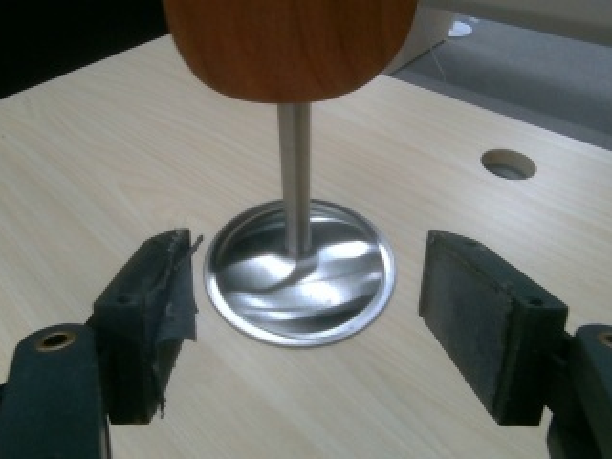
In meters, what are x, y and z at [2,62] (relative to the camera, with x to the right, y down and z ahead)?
(-0.652, -0.361, 0.832)

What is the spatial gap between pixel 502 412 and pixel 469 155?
391 mm

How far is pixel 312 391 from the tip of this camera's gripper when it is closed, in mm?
175

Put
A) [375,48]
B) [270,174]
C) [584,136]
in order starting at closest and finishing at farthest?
[375,48] → [270,174] → [584,136]

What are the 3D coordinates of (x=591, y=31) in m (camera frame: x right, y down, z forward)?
(0.945, -0.658, 1.467)

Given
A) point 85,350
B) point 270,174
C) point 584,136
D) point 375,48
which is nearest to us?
point 85,350

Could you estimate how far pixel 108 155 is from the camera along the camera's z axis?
0.427 meters

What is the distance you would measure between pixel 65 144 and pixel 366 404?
409mm

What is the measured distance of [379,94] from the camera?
1.671 feet

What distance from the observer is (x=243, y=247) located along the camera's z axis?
0.331 metres

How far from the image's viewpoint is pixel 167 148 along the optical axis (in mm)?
436

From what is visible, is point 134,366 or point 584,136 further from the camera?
point 584,136

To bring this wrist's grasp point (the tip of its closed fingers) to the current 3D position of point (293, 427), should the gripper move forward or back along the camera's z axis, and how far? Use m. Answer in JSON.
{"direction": "forward", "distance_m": 0.133}

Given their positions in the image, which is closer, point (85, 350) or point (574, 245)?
point (85, 350)

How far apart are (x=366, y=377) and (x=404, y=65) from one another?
2093 mm

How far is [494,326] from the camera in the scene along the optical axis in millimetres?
78

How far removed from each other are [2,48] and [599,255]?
1.075 metres

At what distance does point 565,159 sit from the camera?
42.9 centimetres

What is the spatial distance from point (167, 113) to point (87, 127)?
9.4 centimetres

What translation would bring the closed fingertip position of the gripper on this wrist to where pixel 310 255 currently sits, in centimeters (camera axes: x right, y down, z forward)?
(0.5, 1.2, 21.4)

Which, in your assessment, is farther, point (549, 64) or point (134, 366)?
point (549, 64)

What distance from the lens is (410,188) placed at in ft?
1.298

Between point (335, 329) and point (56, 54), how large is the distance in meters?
1.007

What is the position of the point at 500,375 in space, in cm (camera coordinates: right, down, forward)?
(3.4, 2.6, 7.6)

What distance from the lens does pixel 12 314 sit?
29.4 centimetres

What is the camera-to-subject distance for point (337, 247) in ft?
1.094

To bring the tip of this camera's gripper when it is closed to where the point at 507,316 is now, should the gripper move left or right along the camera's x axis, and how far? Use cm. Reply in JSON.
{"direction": "right", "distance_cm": 3.6}
